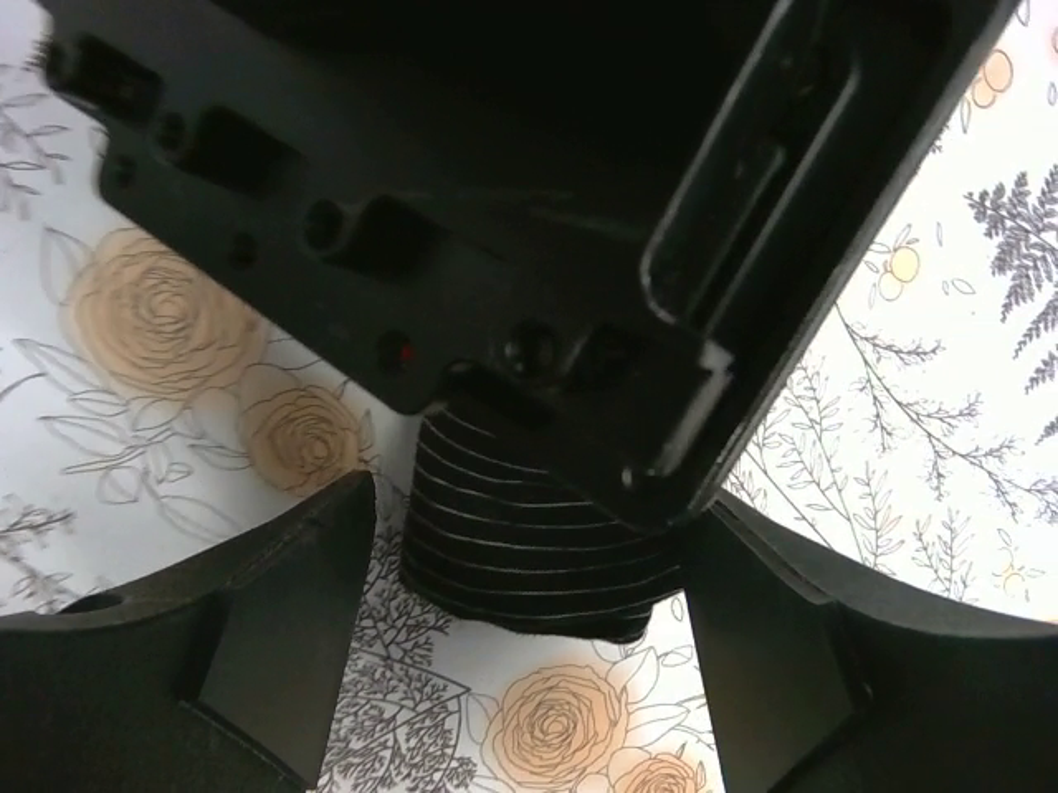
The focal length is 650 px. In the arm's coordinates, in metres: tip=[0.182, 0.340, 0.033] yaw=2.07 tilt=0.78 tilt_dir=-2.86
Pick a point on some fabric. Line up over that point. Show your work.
Fabric: pixel (167, 425)
Spot straight below the gripper: (523, 487)
Offset right in the picture ≈ -0.080 m
Offset up in the picture ≈ 0.014 m
Picture right, in the arm's axes = (cos(yaw), sin(yaw)) = (cos(2.07), sin(2.07)) = (-0.479, 0.878)
Picture up, in the arm's axes = (-sin(yaw), cos(yaw)) = (-0.878, -0.479)
Move = offset right × picture right + offset up × picture up = -0.080 × (-0.479, 0.878) + 0.014 × (-0.878, -0.479) = (0.026, -0.077) m
Goal = tip + move = (0.182, 0.340) + (0.026, -0.077) = (0.208, 0.263) m
Distance to move = √(0.026² + (-0.077)²) = 0.081 m
Lined up to begin with (within 0.02 m)? 0.081 ≥ 0.02, so no
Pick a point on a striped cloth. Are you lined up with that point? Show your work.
Striped cloth: pixel (505, 549)
Spot straight below the gripper: (523, 487)
Offset right in the picture ≈ -0.007 m
Offset up in the picture ≈ -0.009 m
Picture right, in the arm's axes = (cos(yaw), sin(yaw)) = (cos(2.07), sin(2.07)) = (-0.479, 0.878)
Picture up, in the arm's axes = (-sin(yaw), cos(yaw)) = (-0.878, -0.479)
Move = offset right × picture right + offset up × picture up = -0.007 × (-0.479, 0.878) + (-0.009) × (-0.878, -0.479) = (0.011, -0.002) m
Goal = tip + move = (0.182, 0.340) + (0.011, -0.002) = (0.193, 0.338) m
Distance to move = √(0.011² + (-0.002)²) = 0.011 m
Lined up (within 0.02 m)? 0.011 < 0.02, so yes
